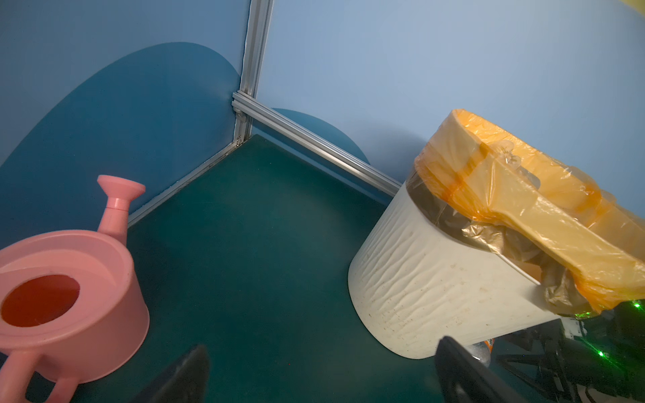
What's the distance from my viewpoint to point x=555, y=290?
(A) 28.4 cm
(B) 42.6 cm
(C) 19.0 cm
(C) 19.0 cm
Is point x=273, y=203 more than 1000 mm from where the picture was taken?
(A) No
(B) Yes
(A) No
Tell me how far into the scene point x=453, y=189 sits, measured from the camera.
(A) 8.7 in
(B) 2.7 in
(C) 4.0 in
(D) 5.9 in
(A) 8.7 in
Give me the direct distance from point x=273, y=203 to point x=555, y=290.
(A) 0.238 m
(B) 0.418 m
(B) 0.418 m
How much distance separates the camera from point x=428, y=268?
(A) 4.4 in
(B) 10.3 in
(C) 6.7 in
(B) 10.3 in
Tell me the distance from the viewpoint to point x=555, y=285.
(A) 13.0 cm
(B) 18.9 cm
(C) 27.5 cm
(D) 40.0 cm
(B) 18.9 cm
